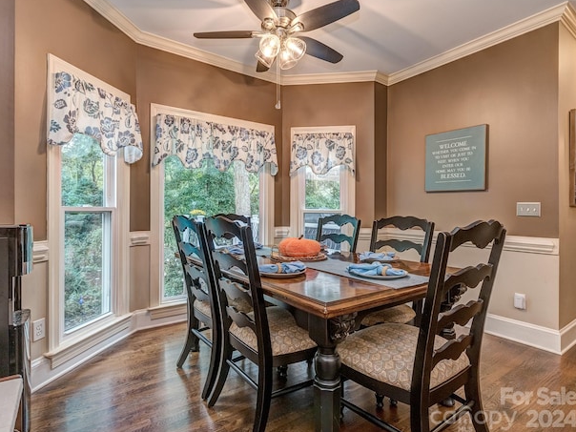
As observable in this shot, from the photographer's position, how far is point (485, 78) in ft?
9.79

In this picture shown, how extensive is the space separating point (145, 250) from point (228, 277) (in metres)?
1.55

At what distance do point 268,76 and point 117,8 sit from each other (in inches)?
62.6

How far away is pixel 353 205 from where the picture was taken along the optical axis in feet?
12.5

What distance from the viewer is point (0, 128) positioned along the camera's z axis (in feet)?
6.19

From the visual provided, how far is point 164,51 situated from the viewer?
3127 millimetres

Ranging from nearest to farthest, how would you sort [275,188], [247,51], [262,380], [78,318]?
[262,380] < [78,318] < [247,51] < [275,188]

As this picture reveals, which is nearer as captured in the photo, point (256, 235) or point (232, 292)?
point (232, 292)

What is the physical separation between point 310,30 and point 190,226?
1.51m

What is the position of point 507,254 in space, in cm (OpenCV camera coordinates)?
(189, 33, 281)

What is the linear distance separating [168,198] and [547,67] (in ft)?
11.2

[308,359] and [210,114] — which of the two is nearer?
[308,359]

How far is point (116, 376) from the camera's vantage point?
7.20 feet

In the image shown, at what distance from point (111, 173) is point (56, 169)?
0.56m

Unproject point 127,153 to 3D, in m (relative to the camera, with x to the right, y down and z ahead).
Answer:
(-1.37, -0.54, 2.85)

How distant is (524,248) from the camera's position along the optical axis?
2.70 m

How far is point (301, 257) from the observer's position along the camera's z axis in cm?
208

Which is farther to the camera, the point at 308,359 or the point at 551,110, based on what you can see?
the point at 551,110

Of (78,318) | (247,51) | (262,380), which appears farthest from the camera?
(247,51)

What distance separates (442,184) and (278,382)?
2.44m

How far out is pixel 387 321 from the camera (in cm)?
194

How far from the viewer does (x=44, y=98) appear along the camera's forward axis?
2.11 metres

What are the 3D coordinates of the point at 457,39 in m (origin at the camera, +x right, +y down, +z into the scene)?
(1.56, -1.62, 3.01)
